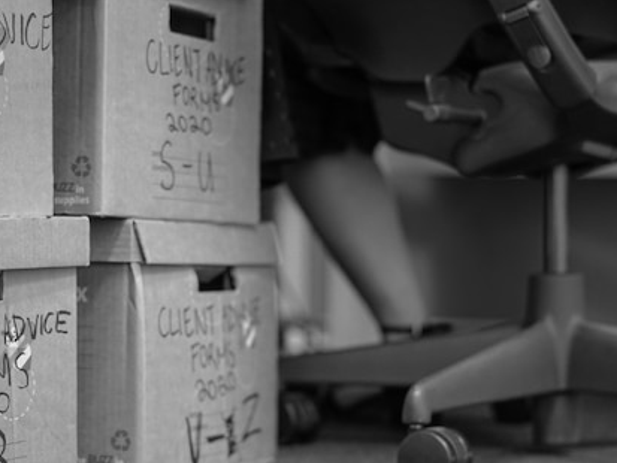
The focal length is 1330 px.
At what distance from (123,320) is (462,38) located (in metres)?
0.49

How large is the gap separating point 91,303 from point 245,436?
0.25 meters

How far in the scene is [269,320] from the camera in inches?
61.9

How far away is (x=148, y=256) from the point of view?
4.51 feet

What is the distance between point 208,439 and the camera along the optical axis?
4.76 feet

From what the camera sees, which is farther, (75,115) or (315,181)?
(315,181)

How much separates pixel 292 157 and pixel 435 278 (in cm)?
99

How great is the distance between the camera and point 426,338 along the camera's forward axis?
169 cm

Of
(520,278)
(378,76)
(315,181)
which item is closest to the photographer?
(378,76)

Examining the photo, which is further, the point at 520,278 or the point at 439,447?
the point at 520,278

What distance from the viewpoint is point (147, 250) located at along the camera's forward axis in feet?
4.51

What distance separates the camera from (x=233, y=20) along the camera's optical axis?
59.1 inches

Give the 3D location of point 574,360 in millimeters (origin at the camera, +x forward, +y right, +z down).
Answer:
(1599, 321, 156)

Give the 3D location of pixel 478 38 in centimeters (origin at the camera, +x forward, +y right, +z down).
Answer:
(150, 19, -22)

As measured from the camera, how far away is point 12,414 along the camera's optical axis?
1.25 metres

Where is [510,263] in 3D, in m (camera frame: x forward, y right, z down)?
(2.52, 0.38, 0.06)

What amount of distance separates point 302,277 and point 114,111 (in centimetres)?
140

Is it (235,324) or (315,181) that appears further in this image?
(315,181)

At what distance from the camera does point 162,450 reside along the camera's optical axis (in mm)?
1389

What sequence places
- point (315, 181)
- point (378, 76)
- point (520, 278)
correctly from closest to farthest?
point (378, 76), point (315, 181), point (520, 278)

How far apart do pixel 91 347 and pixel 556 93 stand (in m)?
0.55

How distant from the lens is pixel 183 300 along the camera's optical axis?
1.43 metres

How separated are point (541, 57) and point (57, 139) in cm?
50
